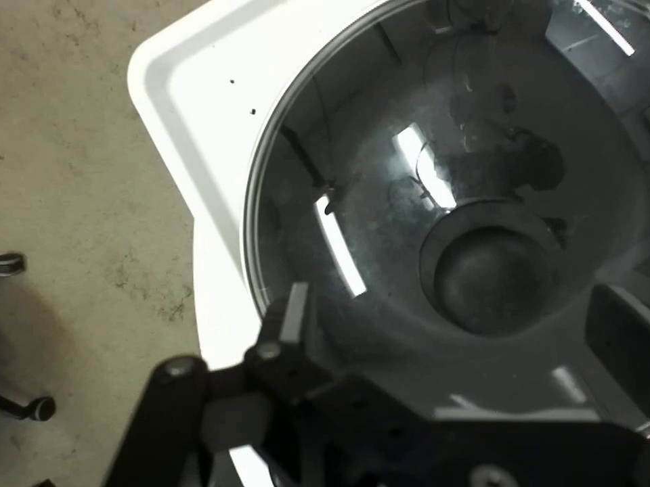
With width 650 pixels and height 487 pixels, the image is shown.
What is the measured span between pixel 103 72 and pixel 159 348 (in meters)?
0.702

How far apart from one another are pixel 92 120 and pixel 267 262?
1.112 m

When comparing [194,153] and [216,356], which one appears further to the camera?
[216,356]

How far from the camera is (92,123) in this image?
1.226 metres

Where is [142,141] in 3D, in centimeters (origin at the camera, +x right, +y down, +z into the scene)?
(-42.8, -24.2, 120.4)

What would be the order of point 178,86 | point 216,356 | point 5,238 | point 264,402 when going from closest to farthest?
point 264,402
point 178,86
point 216,356
point 5,238

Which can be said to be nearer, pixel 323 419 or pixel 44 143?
pixel 323 419

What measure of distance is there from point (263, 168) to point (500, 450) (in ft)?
0.660

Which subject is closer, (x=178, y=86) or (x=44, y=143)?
(x=178, y=86)

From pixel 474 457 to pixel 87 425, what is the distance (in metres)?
1.656

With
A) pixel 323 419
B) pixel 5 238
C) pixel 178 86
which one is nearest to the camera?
pixel 323 419

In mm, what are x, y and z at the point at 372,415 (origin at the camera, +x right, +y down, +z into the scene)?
(9, 31, 88)

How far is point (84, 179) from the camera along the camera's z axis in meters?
1.273

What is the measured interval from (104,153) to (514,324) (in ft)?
4.053

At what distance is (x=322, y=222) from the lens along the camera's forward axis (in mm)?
329

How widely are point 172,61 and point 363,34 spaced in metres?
0.167

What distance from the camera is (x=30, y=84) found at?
4.073ft

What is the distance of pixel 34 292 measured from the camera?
140.8 cm

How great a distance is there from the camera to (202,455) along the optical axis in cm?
9.7

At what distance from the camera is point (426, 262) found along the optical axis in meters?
0.207

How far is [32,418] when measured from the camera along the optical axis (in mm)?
1446

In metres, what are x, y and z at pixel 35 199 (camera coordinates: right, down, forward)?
(-0.738, -0.114, 1.326)

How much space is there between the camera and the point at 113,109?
1202mm
